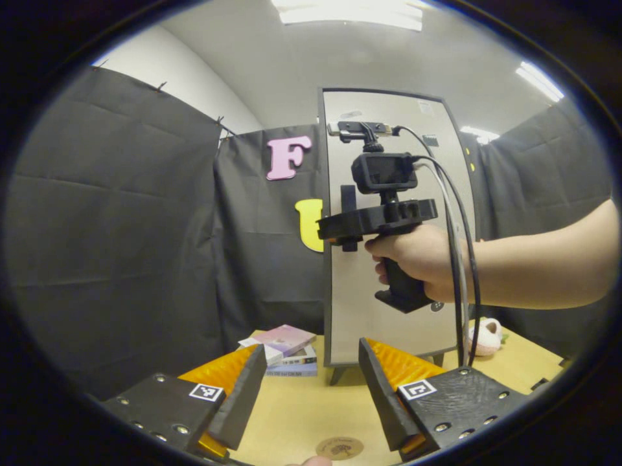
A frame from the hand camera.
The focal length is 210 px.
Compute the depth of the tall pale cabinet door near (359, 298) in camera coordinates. 416 mm
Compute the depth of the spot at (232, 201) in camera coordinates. 1196 mm
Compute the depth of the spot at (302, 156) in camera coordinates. 1247 mm
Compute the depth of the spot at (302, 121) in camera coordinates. 2729 mm
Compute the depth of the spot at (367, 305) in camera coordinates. 414 mm
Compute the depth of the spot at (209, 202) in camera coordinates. 1186 mm
